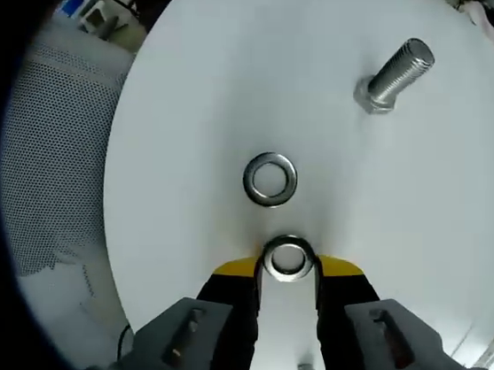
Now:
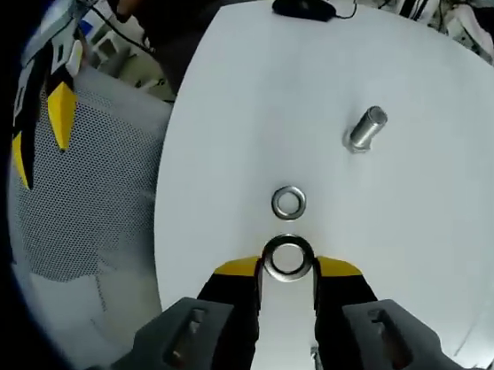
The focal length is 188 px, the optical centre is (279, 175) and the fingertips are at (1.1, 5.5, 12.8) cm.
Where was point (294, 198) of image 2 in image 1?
[279, 173]
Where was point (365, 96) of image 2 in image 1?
[383, 46]
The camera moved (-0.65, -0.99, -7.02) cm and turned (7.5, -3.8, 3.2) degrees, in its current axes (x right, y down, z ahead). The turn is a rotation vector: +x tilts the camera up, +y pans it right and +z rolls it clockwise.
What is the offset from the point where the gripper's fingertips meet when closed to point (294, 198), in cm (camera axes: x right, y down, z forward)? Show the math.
In image 1: (279, 173)
Lens distortion: small
Without the rotation = (279, 173) rotated by (-7.5, 3.8, -3.2) degrees = (292, 197)
Parallax in x = 292 - 294 = -2 px, too small to triangulate
Depth by eye ~ 19.7 cm
Right of the camera = (x - centre x) * depth / focal length = (294 - 279) * 19.7 / 188 = 1.6 cm
Down from the camera = (y - centre y) * depth / focal length = (198 - 175) * 19.7 / 188 = 2.4 cm
From the fingertips = (right, down, depth) - fingertips = (1.6, 2.4, 19.7) - (1.1, 5.5, 12.8) = (0.5, -3.1, 6.9) cm
Would the fingertips close on that exact spot? no
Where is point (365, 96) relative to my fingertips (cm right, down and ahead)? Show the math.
In image 1: (383, 46)
Lens distortion: too large to triangulate
Depth by eye ~ 20.8 cm
Right of the camera ~ 11.0 cm
Down from the camera ~ -10.2 cm
From the fingertips = (right, down, depth) - fingertips = (11.0, -10.2, 20.8) - (1.1, 5.5, 12.8) = (9.9, -15.7, 8.0) cm
Would the fingertips close on that exact spot? no
